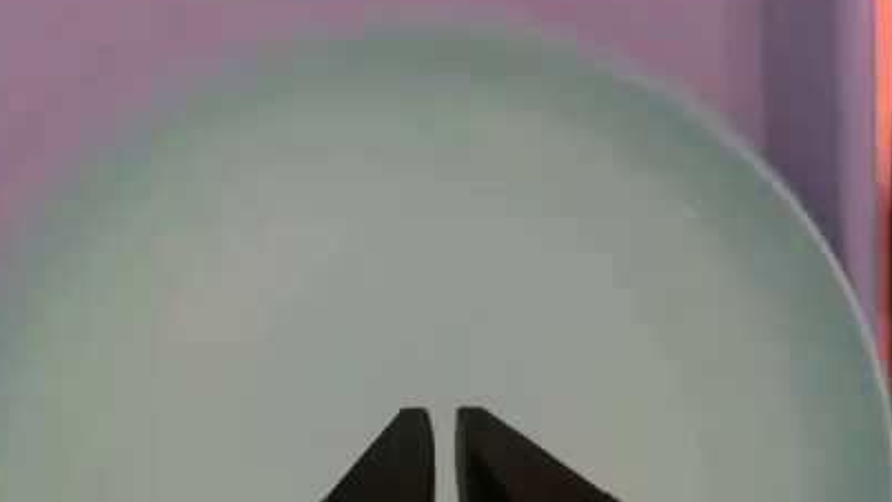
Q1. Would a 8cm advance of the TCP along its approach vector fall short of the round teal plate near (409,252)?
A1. Yes.

